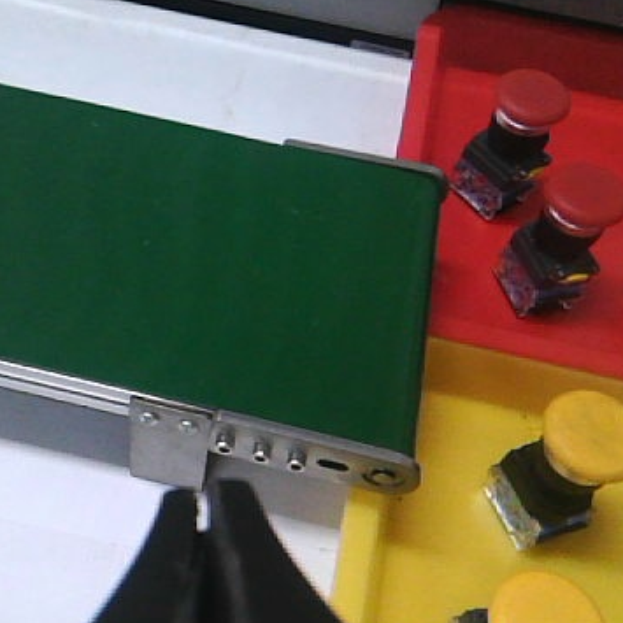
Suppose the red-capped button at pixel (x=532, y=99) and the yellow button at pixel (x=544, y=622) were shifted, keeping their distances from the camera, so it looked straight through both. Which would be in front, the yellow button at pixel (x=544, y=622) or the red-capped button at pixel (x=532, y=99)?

The yellow button

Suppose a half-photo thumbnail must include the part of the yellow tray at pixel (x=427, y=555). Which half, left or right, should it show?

Right

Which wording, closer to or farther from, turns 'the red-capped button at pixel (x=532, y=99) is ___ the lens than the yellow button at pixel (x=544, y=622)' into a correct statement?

Farther from

